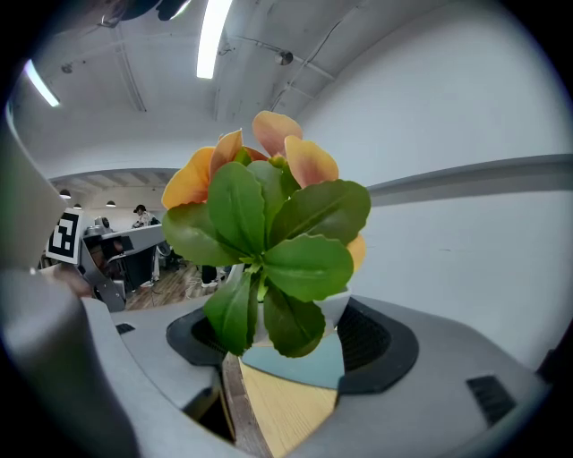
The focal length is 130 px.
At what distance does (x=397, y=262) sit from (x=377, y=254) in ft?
0.62

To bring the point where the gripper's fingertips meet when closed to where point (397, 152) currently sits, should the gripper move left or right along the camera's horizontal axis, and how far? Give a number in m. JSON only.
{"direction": "right", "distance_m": 0.798}

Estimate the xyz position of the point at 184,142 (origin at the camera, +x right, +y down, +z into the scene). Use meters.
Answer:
(-1.852, -1.547, 1.838)

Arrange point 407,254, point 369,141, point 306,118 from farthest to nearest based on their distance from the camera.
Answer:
1. point 306,118
2. point 369,141
3. point 407,254

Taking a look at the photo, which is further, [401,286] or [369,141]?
[369,141]

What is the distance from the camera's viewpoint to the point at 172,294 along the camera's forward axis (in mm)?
1799

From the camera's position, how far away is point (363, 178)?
3.361 ft

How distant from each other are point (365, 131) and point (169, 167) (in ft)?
9.28

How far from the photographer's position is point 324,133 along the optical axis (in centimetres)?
141.8

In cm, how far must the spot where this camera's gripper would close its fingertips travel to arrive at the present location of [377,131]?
135.0

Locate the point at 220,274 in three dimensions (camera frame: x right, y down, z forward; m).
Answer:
(-1.727, 1.178, 3.175)

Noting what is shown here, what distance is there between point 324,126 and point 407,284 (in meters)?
1.86

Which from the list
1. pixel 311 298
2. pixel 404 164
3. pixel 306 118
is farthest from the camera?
pixel 306 118

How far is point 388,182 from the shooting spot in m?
0.84

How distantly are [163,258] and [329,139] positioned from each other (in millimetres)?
4996

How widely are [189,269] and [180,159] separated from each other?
3.03 meters

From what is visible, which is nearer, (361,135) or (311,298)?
(311,298)

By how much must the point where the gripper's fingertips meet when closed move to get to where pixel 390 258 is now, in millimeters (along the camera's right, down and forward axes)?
(854, 191, 838)

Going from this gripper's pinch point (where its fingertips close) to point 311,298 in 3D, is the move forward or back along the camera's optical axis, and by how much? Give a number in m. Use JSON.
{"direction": "back", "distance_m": 0.051}

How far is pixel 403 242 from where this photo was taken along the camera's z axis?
858 mm

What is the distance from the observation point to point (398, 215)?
2.920 ft

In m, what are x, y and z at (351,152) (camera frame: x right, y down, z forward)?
(0.600, -0.719, 1.112)

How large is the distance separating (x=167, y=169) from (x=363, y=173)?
113.88 inches

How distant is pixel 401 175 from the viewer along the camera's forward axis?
73.7 cm

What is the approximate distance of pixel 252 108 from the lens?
2.00 meters

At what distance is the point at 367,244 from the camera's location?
3.764 feet
